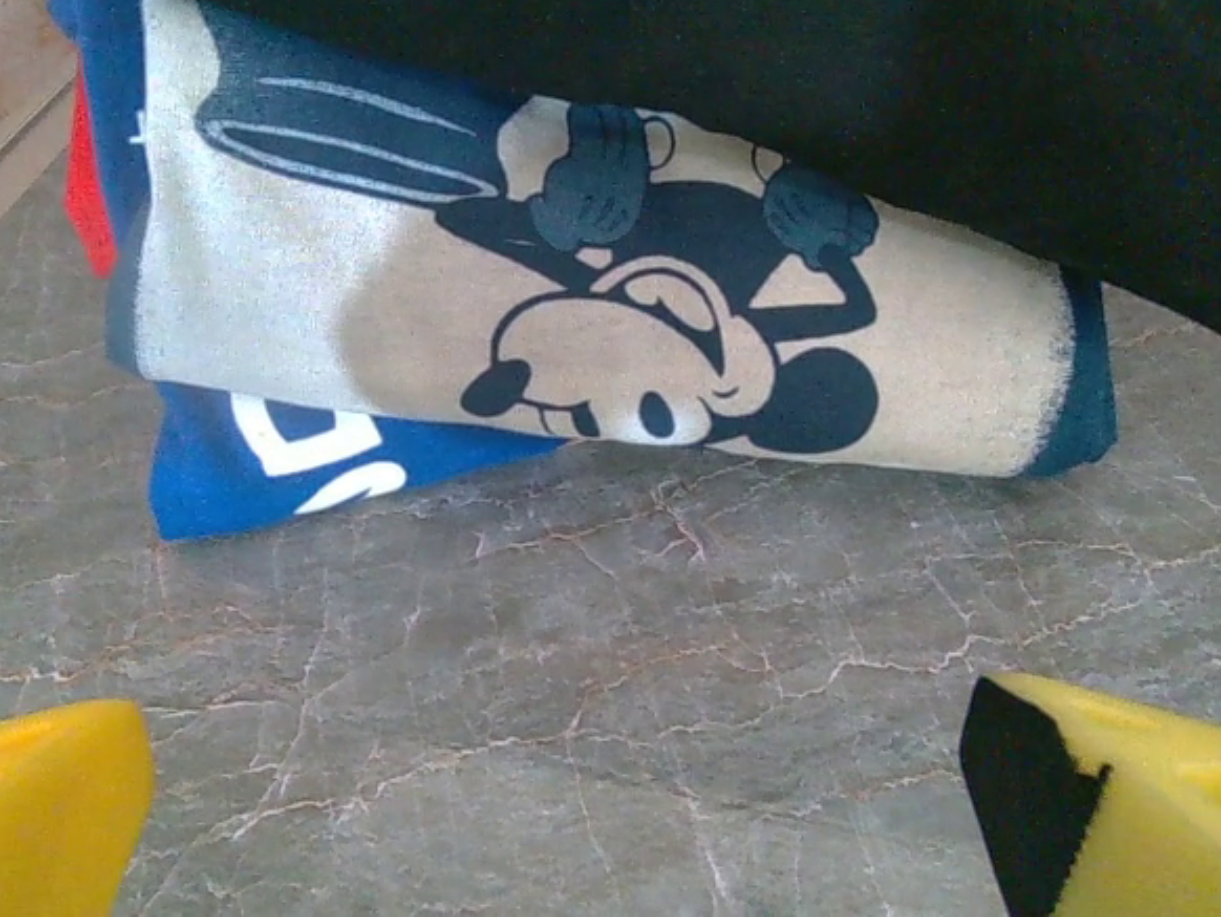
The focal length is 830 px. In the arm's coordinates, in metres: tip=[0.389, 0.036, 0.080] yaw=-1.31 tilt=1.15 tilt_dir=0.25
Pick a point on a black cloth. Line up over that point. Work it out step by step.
Black cloth: at (1008, 72)
Spot straight below the gripper: (553, 857)
Offset right in the image ≈ 0.072 m
Offset up in the image ≈ 0.092 m
Image right, in the arm's axes = (cos(yaw), sin(yaw)) = (cos(-1.31), sin(-1.31)) = (0.258, -0.966)
Image up, in the arm's axes = (-sin(yaw), cos(yaw)) = (0.966, 0.258)
Move = offset right · image right + offset up · image up = 0.072 · (0.258, -0.966) + 0.092 · (0.966, 0.258) = (0.107, -0.046) m
New position = tip + move = (0.389, 0.036) + (0.107, -0.046) = (0.496, -0.010) m
Distance to move = √(0.107² + (-0.046)²) = 0.116 m
Lined up before the move (within 0.02 m)? 0.116 ≥ 0.02, so no
